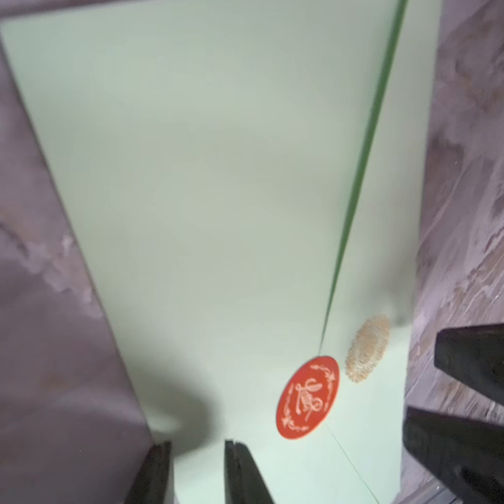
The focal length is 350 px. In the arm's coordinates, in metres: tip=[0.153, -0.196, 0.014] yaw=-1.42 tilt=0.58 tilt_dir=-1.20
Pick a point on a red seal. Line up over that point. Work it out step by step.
Red seal: at (308, 395)
Where the gripper would land: (190, 445)
Offset right in the picture ~ 0.049 m
Offset up in the picture ~ -0.004 m
Picture right, in the arm's axes = (cos(yaw), sin(yaw)) = (cos(-1.42), sin(-1.42)) = (0.150, -0.989)
Picture up, in the arm's axes = (-sin(yaw), cos(yaw)) = (0.989, 0.150)
Move = offset right * picture right + offset up * picture up = 0.049 * (0.150, -0.989) + (-0.004) * (0.989, 0.150) = (0.003, -0.049) m
Target = tip + move = (0.153, -0.196) + (0.003, -0.049) = (0.156, -0.245) m
Distance to move = sqrt(0.003**2 + (-0.049)**2) = 0.049 m
Lined up to begin with (within 0.02 m)? 0.049 >= 0.02, so no
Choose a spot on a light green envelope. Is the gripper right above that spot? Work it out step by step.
Light green envelope: at (201, 98)
Where the gripper would land: (190, 445)
Offset right in the picture ~ 0.003 m
Offset up in the picture ~ 0.085 m
Picture right, in the arm's axes = (cos(yaw), sin(yaw)) = (cos(-1.42), sin(-1.42)) = (0.150, -0.989)
Picture up, in the arm's axes = (-sin(yaw), cos(yaw)) = (0.989, 0.150)
Move = offset right * picture right + offset up * picture up = 0.003 * (0.150, -0.989) + 0.085 * (0.989, 0.150) = (0.085, 0.010) m
Target = tip + move = (0.153, -0.196) + (0.085, 0.010) = (0.238, -0.186) m
Distance to move = sqrt(0.085**2 + 0.010**2) = 0.086 m
Lined up (within 0.02 m)? 0.086 >= 0.02, so no
